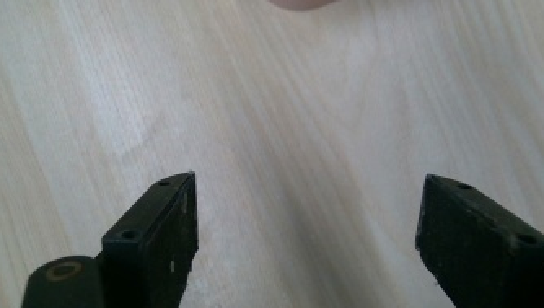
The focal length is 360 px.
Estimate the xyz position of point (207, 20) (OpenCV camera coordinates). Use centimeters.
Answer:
(-2.6, -5.5, 14.8)

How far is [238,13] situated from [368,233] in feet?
0.341

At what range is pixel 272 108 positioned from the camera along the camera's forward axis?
14.5cm

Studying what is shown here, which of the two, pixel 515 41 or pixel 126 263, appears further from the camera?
pixel 515 41

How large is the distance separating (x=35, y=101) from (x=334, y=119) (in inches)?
5.00

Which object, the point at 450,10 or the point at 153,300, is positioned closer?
the point at 153,300

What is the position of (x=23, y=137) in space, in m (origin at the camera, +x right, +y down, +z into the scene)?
(-0.106, -0.007, 0.151)

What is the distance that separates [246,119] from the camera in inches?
5.73

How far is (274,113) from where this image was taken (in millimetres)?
145

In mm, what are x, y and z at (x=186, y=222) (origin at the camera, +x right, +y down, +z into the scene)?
(-21, 17, 88)

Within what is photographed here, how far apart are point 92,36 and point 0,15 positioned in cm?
4.2

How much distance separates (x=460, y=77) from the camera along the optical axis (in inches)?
5.56

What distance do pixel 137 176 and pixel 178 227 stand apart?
75mm

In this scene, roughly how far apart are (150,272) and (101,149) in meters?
0.099

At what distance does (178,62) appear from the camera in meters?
0.148

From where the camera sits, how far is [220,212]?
0.477ft

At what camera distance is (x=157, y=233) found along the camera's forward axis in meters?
0.070

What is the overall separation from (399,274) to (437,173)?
0.043 m

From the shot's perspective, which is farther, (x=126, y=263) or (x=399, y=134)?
(x=399, y=134)

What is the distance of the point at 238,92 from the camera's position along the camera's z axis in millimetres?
146

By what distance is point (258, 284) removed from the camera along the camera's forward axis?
144mm
